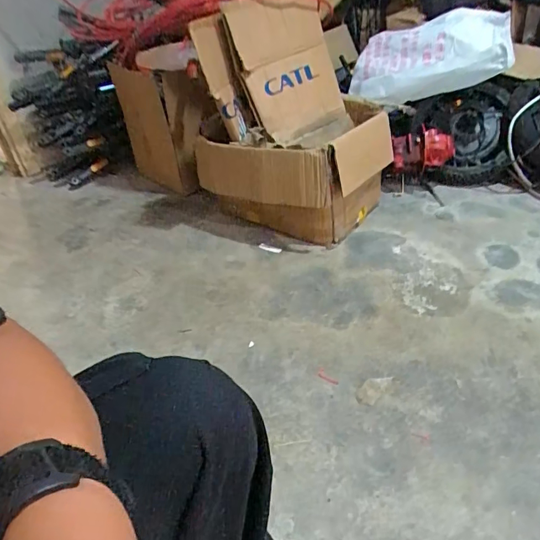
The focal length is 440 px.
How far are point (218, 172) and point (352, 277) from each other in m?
0.50

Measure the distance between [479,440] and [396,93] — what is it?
1072 millimetres

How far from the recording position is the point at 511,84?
55.61 inches

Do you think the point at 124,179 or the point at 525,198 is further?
the point at 124,179

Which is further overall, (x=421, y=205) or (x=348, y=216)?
(x=421, y=205)

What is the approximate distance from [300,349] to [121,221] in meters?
0.76

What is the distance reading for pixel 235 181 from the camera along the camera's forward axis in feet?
4.16

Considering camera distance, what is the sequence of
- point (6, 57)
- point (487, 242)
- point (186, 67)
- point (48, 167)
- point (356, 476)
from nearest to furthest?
1. point (356, 476)
2. point (487, 242)
3. point (186, 67)
4. point (6, 57)
5. point (48, 167)

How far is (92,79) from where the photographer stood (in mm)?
1507

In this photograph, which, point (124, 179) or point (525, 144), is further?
point (124, 179)

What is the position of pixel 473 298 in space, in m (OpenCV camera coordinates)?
(0.479, 0.067, 1.027)

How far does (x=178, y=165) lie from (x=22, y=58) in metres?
0.65

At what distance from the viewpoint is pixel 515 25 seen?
1551 mm

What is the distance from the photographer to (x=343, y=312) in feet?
3.37

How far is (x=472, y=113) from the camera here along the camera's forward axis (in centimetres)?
143.8

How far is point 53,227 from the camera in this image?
138.7 centimetres

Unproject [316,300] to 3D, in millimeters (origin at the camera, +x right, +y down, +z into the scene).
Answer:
(113, 75, 1060)

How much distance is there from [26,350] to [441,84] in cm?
140.2

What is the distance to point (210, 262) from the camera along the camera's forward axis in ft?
3.93

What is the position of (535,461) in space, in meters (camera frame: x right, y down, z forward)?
(0.439, 0.317, 0.714)

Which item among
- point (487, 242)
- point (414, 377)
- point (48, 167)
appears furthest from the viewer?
point (48, 167)

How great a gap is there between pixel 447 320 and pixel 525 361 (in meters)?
0.17

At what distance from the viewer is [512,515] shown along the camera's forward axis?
25.77 inches
